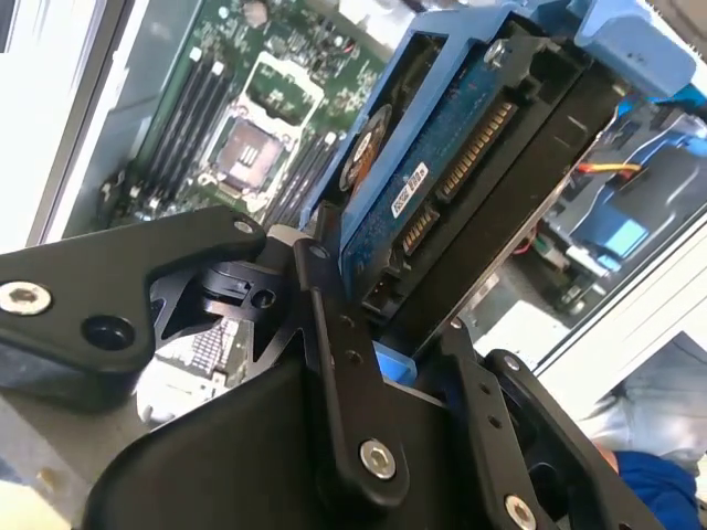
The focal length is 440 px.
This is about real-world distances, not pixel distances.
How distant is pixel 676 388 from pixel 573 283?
2.665 feet

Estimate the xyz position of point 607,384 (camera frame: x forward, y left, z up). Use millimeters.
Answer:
(412, -241, -111)

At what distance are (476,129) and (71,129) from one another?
0.285 metres

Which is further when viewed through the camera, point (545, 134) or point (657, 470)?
point (657, 470)

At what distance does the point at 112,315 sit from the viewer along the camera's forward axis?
0.217 ft

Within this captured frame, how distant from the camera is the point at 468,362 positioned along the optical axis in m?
0.101

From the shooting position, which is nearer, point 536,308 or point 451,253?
point 451,253

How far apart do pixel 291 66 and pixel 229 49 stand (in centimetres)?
5.7

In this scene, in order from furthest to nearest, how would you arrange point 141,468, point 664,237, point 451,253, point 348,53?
point 348,53 → point 664,237 → point 451,253 → point 141,468

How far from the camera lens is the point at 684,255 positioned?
1.121 ft

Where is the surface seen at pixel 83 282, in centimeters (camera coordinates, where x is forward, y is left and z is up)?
(6.9, 4.3, -0.2)

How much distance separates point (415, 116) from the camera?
0.396 feet

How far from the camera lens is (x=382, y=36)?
1.045 ft

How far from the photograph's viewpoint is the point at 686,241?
0.336 m

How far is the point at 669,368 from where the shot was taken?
974 millimetres

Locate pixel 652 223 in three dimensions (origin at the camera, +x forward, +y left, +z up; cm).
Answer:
(36.2, -25.0, 3.8)

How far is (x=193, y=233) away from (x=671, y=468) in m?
1.222

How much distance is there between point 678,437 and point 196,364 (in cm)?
104.5

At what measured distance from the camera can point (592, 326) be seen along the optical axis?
373 millimetres

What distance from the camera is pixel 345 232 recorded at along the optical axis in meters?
0.134

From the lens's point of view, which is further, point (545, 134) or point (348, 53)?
point (348, 53)

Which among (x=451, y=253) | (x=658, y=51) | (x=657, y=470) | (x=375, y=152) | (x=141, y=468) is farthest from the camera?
(x=657, y=470)

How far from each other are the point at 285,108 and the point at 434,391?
373mm
